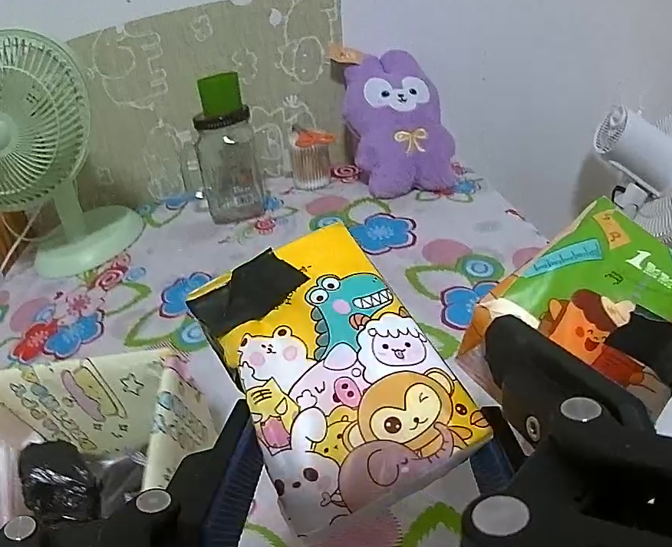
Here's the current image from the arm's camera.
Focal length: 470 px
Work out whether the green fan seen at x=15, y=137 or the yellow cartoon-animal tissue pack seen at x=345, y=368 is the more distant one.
the green fan

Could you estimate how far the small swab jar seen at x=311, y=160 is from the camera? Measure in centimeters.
about 64.4 cm

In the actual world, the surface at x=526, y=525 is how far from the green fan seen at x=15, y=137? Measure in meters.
about 0.540 m

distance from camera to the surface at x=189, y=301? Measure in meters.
about 0.121 m

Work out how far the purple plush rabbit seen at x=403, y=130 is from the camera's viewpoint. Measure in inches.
about 23.3 in

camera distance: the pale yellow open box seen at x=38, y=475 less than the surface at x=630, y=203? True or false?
true

